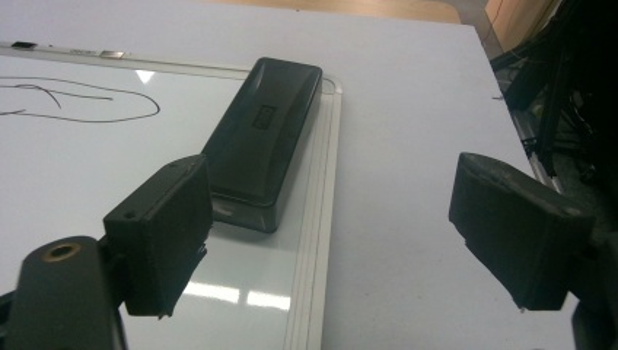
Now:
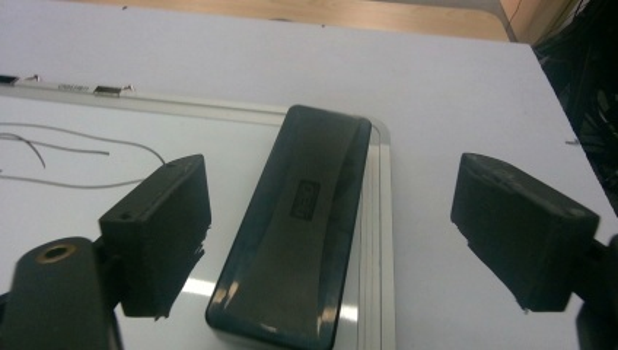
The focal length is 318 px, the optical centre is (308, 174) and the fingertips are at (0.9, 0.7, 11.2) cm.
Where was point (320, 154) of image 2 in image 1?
[279, 89]
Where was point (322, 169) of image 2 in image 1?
[280, 99]
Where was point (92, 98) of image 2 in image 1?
[99, 59]
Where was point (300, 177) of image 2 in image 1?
[262, 103]
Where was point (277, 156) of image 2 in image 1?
[245, 90]
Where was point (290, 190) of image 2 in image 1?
[254, 111]
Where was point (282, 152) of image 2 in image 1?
[249, 87]
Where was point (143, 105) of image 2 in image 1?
[141, 65]
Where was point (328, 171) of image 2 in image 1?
[284, 100]
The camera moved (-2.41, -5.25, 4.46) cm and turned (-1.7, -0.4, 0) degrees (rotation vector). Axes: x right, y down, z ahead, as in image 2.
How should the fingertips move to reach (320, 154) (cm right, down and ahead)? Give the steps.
Match in image 1: (279, 89)
Lens distortion: small
Without the rotation = (279, 89) rotated by (1.7, 0.4, 0) degrees = (281, 79)
Shift in y = 79 - 154 = -75 px
Pixels from centre = 79 - 174 = -95 px
Depth = (focal length * move down - pixels from centre * move ahead) / shift = (318 * (-5.25) - (-95) * 4.46) / (-75) = (-1669.5 - (-423.7)) / (-75) = -1245.8 / (-75) = 16.6 cm
Right of the camera = (x - centre x) * depth / focal length = (320 - 308) * 16.6 / 318 = 0.6 cm
Down from the camera = (y - centre y) * depth / focal length = (154 - 174) * 16.6 / 318 = -1.0 cm
From the fingertips = (right, down, depth) - fingertips = (0.6, -1.0, 16.6) - (0.9, 0.7, 11.2) = (-0.3, -1.7, 5.4) cm
Is that point where the fingertips would close? no
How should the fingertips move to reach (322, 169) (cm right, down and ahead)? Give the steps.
Match in image 1: (280, 99)
Lens distortion: small
Without the rotation = (280, 99) rotated by (1.7, 0.4, 0) degrees = (282, 89)
Shift in y = 89 - 169 = -80 px
Pixels from centre = 89 - 174 = -85 px
Depth = (focal length * move down - pixels from centre * move ahead) / shift = (318 * (-5.25) - (-85) * 4.46) / (-80) = (-1669.5 - (-379.1)) / (-80) = -1290.4 / (-80) = 16.1 cm
Right of the camera = (x - centre x) * depth / focal length = (322 - 308) * 16.1 / 318 = 0.7 cm
Down from the camera = (y - centre y) * depth / focal length = (169 - 174) * 16.1 / 318 = -0.3 cm
From the fingertips = (right, down, depth) - fingertips = (0.7, -0.3, 16.1) - (0.9, 0.7, 11.2) = (-0.2, -1.0, 4.9) cm
Is that point where the fingertips would close? no
